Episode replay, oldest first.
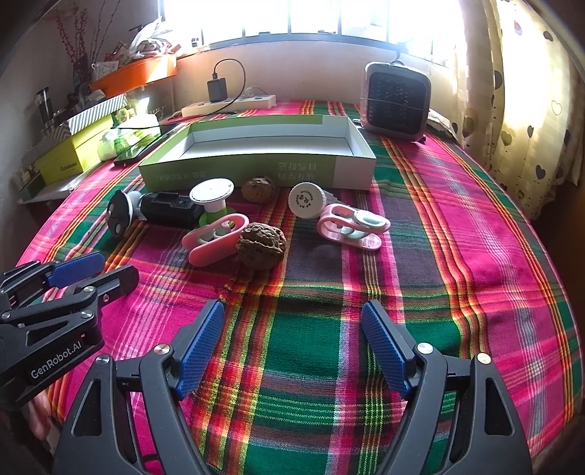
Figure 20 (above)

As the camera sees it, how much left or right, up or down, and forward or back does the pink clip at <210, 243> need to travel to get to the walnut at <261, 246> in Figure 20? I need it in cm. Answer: 3.5 to the right, then 0.2 down, then 1.1 back
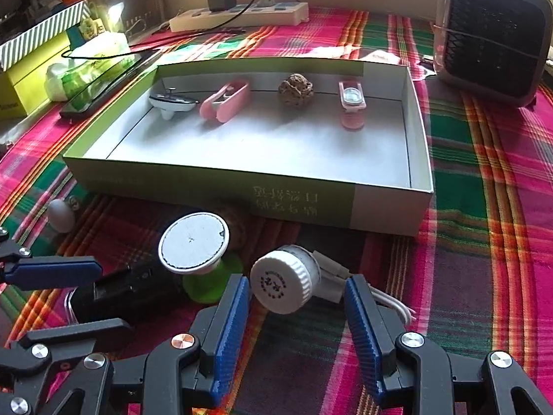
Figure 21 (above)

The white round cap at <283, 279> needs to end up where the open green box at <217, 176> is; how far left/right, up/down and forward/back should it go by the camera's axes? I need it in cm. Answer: 3.5 to the left, then 4.5 up, then 3.0 forward
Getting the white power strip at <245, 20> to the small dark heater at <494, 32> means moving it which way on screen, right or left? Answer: right
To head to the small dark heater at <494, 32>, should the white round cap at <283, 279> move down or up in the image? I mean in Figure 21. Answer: up
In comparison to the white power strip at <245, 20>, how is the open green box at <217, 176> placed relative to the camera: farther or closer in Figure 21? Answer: closer
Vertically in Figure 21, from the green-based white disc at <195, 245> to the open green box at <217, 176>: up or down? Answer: up
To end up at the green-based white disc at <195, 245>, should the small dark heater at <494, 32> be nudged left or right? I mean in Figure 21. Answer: left
